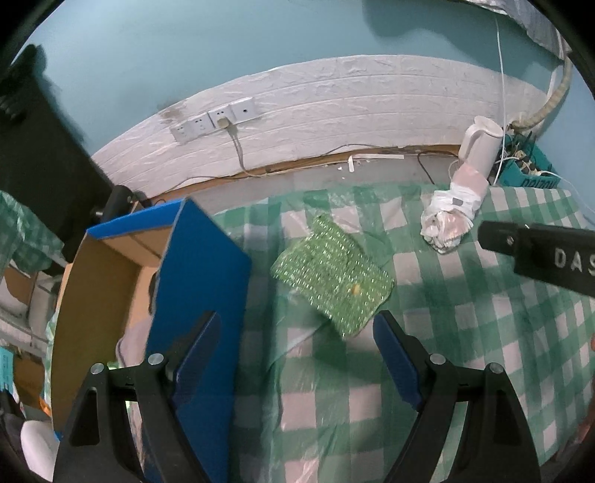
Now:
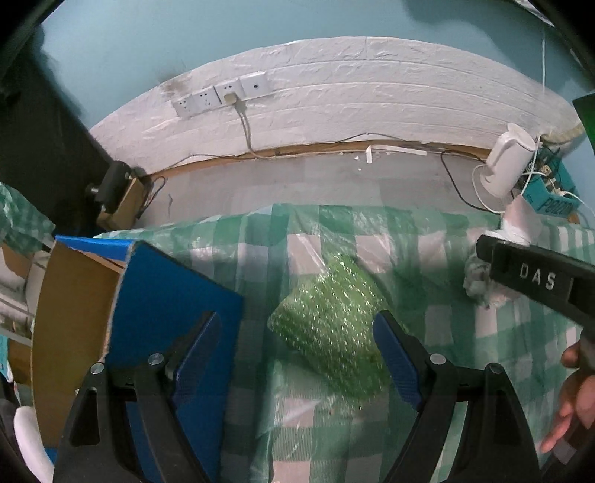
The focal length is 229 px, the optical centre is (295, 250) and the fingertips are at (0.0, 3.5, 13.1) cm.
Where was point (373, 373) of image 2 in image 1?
[356, 302]
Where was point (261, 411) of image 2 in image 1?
[269, 347]
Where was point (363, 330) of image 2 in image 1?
[342, 268]
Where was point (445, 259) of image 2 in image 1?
[404, 218]
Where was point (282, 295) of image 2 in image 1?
[280, 253]
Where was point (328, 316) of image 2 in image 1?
[315, 261]
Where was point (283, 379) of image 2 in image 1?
[285, 313]
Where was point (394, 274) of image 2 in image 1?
[363, 233]
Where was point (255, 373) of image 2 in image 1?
[262, 316]
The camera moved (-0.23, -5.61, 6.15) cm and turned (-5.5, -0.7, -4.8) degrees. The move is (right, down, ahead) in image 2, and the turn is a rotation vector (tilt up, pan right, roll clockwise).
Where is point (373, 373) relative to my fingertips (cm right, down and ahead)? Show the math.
Same point in image 1: (356, 302)
Lens distortion: too large to triangulate
Estimated depth ≈ 14.2 cm
Right of the camera ≈ 5.7 cm
Down from the camera ≈ 9.0 cm
Offset = (right, down, depth) − fingertips = (5.7, 9.0, 14.2) − (0.0, 3.5, 13.1) = (5.7, 5.5, 1.1) cm
Between the fingers? no
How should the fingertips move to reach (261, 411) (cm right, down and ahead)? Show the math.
Same point in image 1: (269, 347)
Lens distortion: too large to triangulate
Estimated depth ≈ 14.1 cm
Right of the camera ≈ -2.6 cm
Down from the camera ≈ 12.3 cm
Offset = (right, down, depth) − fingertips = (-2.6, 12.3, 14.1) − (0.0, 3.5, 13.1) = (-2.6, 8.8, 1.0) cm
Between the fingers? no
